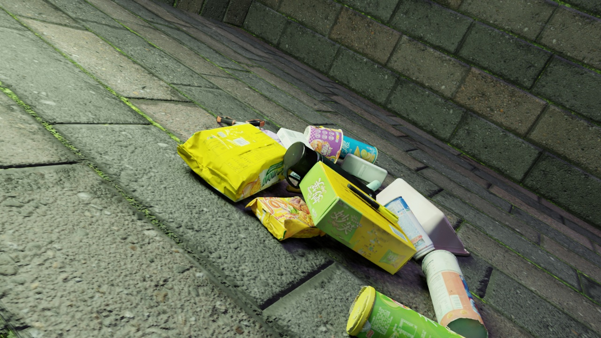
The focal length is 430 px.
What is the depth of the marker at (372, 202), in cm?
81.9
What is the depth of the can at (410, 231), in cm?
93.5
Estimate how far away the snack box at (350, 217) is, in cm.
83.4
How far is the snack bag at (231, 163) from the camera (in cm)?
86.9
